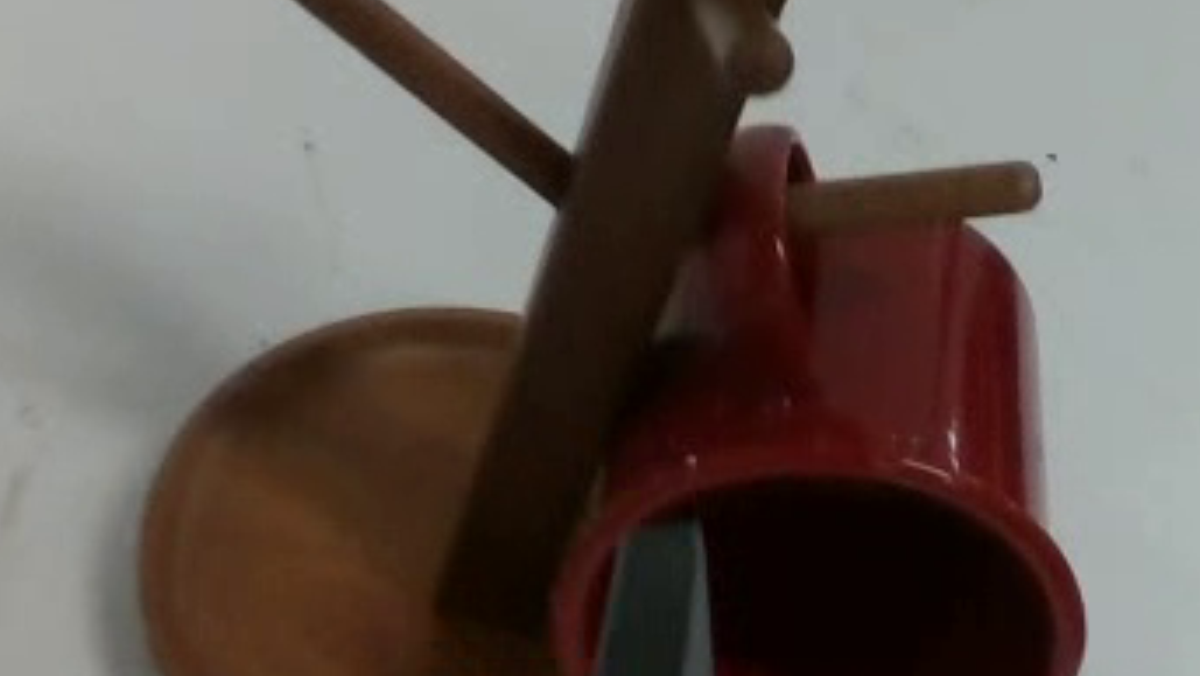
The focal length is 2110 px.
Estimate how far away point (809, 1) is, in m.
0.672
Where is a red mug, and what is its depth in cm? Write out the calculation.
Location: (834, 411)
Edges: (639, 405), (1074, 581)
Span in the image = sqrt((1074 - 639)^2 + (581 - 405)^2) = 469 px
Real span: about 8.6 cm
Depth = focal length * real span / span in the image = 2110 * 8.6 / 469 = 38.7 cm
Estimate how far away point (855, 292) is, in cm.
40.2
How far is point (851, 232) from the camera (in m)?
0.418
